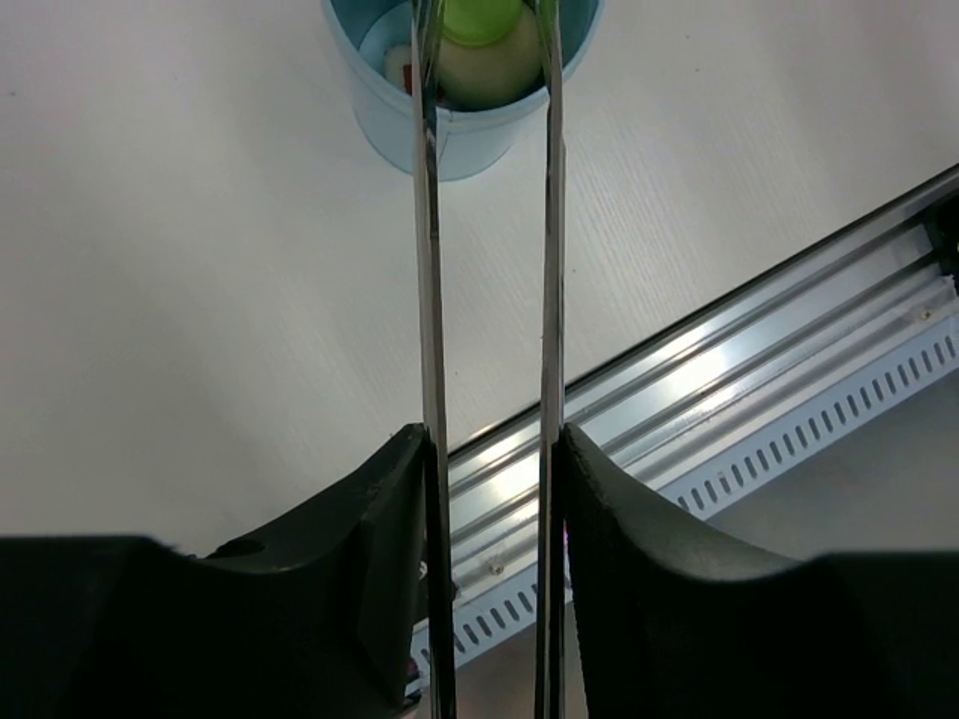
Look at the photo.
The separation between the fingertips and the lid located at (474, 23) measures 0.221 meters.
